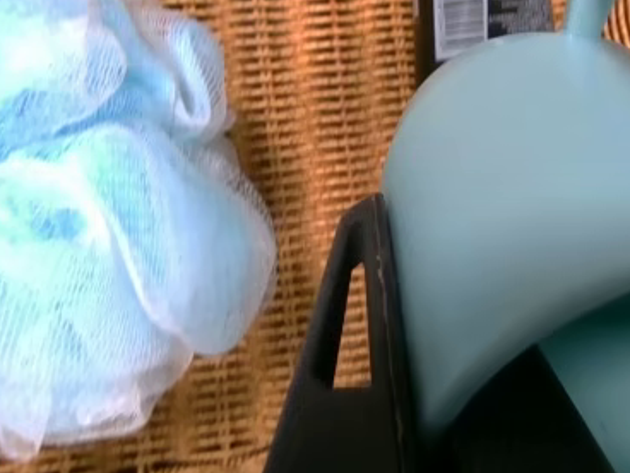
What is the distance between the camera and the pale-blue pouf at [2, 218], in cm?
Approximately 12 cm.
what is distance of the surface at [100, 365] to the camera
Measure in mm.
129 mm or so.
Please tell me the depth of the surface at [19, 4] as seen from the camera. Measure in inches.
5 in from the camera.
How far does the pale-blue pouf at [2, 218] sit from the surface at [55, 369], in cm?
Close to 3 cm.
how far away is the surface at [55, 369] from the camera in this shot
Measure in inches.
I'd estimate 5 in.
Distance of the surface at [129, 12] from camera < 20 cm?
Yes
